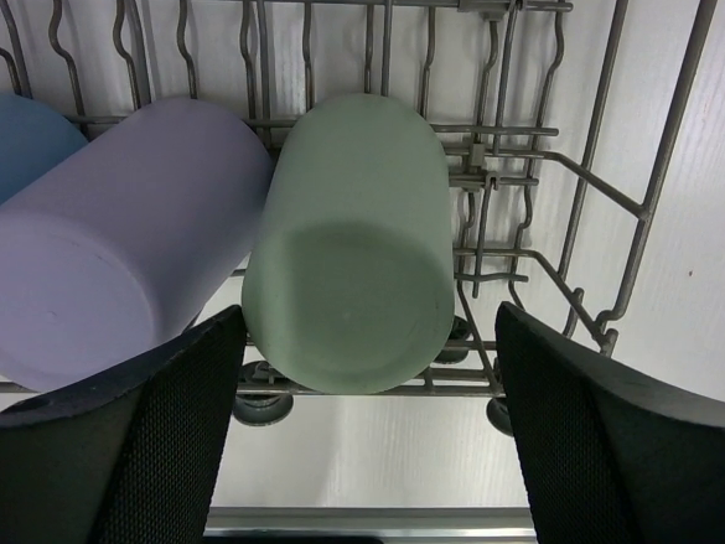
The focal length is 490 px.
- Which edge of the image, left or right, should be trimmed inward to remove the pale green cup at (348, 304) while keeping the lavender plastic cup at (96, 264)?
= right
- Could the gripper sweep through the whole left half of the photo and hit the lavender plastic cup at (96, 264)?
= yes
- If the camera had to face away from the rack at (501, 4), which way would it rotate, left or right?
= left
